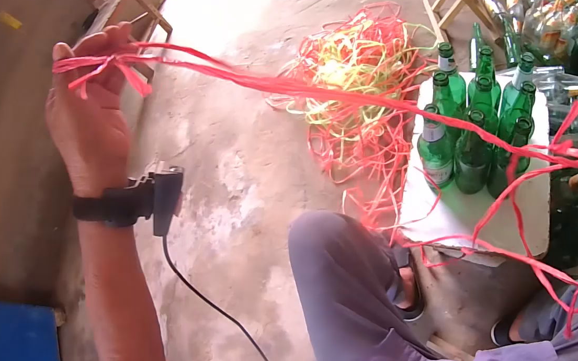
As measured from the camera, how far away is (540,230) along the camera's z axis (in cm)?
51.2

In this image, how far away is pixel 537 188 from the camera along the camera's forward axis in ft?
1.737

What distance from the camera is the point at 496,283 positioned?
677mm

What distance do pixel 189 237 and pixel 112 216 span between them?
2.909 ft

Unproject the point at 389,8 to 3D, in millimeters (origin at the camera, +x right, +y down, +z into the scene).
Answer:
(355, -691, 1103)

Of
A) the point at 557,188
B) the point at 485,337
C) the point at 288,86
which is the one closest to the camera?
the point at 288,86

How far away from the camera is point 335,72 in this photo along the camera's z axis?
103.8 cm

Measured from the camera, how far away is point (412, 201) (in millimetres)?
649

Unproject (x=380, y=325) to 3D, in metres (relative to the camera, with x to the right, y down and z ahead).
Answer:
(0.125, 0.205, 0.411)

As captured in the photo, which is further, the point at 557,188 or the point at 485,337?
the point at 485,337

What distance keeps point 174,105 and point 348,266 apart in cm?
127.2

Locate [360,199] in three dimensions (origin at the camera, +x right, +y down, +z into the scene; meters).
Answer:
(0.206, 0.055, 0.921)

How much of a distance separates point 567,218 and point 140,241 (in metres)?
1.498

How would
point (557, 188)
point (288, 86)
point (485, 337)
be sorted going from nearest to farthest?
point (288, 86), point (557, 188), point (485, 337)

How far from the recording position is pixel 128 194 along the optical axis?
266mm

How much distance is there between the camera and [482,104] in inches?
19.13

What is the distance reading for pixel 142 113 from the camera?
59.98 inches

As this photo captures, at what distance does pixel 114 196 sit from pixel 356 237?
0.333 meters

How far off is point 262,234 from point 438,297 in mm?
567

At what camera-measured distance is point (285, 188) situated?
41.51 inches

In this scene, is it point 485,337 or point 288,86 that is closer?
point 288,86

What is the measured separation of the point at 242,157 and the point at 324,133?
310 millimetres
